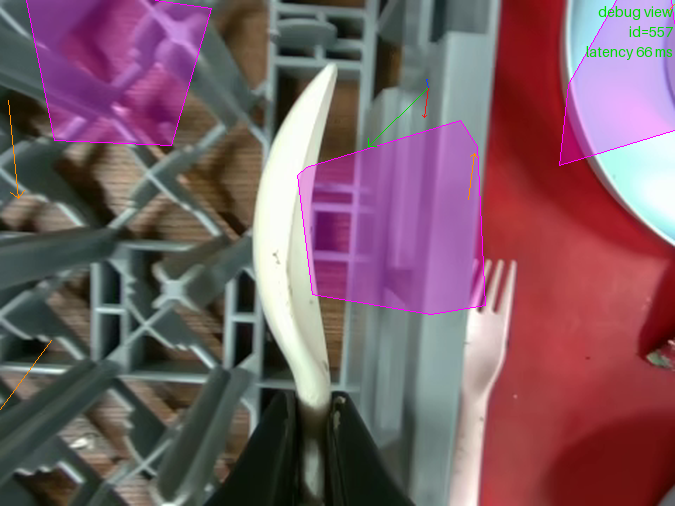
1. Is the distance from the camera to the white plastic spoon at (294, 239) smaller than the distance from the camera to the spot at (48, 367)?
Yes
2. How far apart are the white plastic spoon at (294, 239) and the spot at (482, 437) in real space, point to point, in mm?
156 mm
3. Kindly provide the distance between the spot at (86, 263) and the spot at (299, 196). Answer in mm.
96 mm
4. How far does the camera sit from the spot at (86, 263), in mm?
149 mm
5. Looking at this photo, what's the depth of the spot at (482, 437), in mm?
202 mm
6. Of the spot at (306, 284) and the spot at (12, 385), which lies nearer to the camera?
The spot at (306, 284)
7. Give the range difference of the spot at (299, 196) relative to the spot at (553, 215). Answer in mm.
-101 mm
